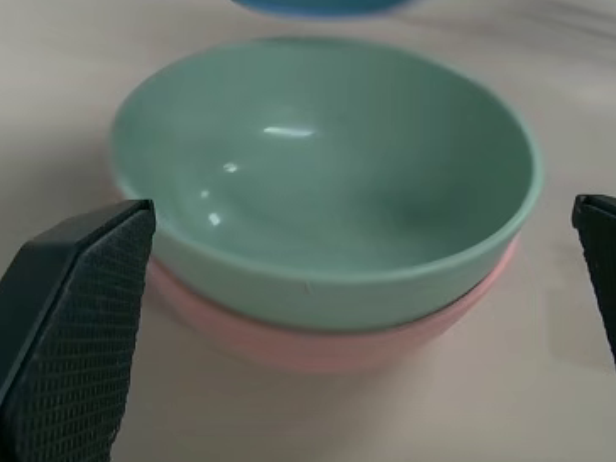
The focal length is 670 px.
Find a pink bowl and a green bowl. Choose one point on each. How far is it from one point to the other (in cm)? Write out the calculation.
Pink bowl: at (322, 337), depth ≈ 18.0 cm
Green bowl: at (330, 178), depth ≈ 26.9 cm
Offset in the image plane ≈ 4.1 cm
Depth offset = 26.9 - 18.0 = 8.9 cm
Total distance = √(offset in the image plane² + depth offset²) = √(4.1² + 8.9²) = 9.8 cm
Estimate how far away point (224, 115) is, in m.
0.260
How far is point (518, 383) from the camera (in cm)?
22.3
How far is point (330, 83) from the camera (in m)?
0.269
